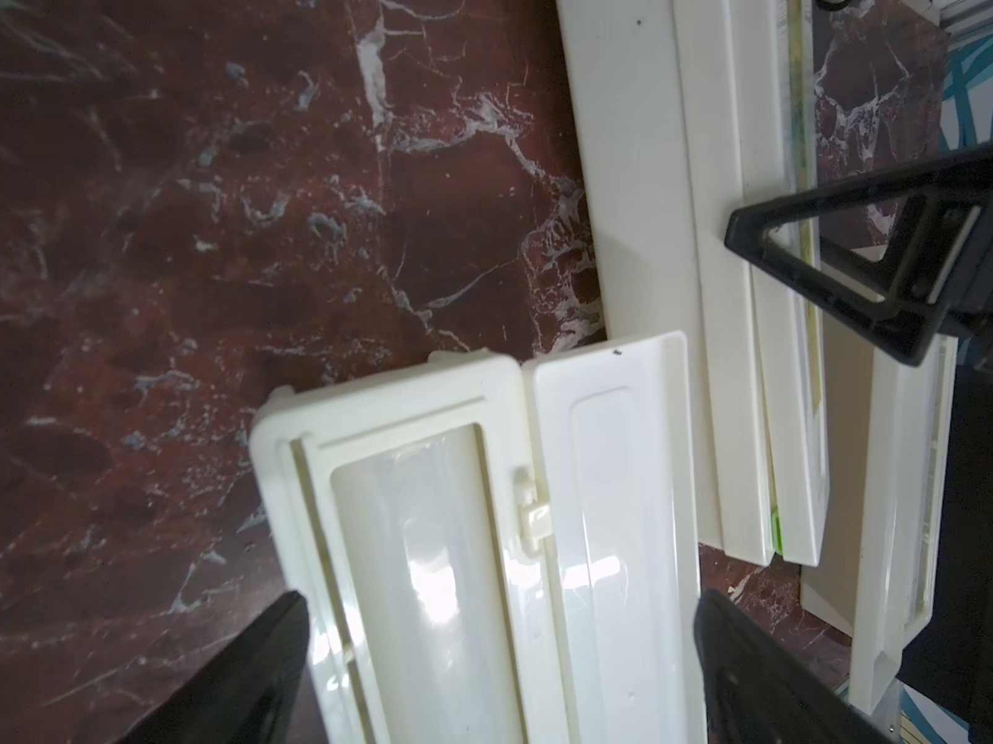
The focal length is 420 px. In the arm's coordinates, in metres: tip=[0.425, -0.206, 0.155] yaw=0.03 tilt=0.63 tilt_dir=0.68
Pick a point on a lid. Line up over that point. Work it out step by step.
Lid: at (411, 515)
Where the gripper would land: (406, 499)
Gap right in the image ~ 0.002 m
Gap up in the image ~ -0.007 m
Image right, in the arm's axes = (cos(yaw), sin(yaw)) = (cos(0.03), sin(0.03)) = (1.000, 0.030)
Image up, in the arm's axes = (-sin(yaw), cos(yaw)) = (-0.030, 1.000)
Move = gap right * image right + gap up * image up = 0.002 * (1.000, 0.030) + (-0.007) * (-0.030, 1.000) = (0.002, -0.007) m
New position = tip + move = (0.425, -0.206) + (0.002, -0.007) = (0.427, -0.213) m
Length of the move = sqrt(0.002**2 + (-0.007)**2) = 0.007 m
Lined up already (within 0.02 m)? 0.007 < 0.02, so yes
